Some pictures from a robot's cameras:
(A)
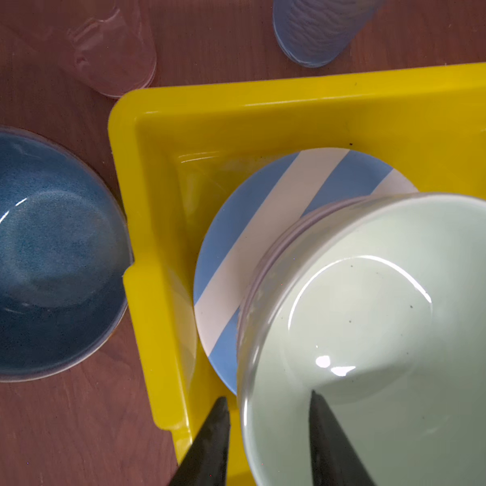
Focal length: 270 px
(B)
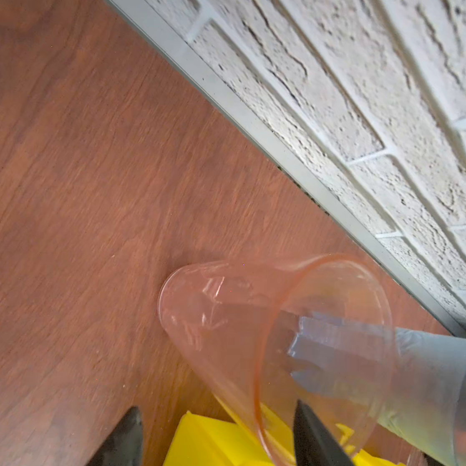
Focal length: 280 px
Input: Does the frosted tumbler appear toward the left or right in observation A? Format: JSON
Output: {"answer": "left"}
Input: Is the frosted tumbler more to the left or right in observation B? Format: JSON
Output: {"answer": "right"}
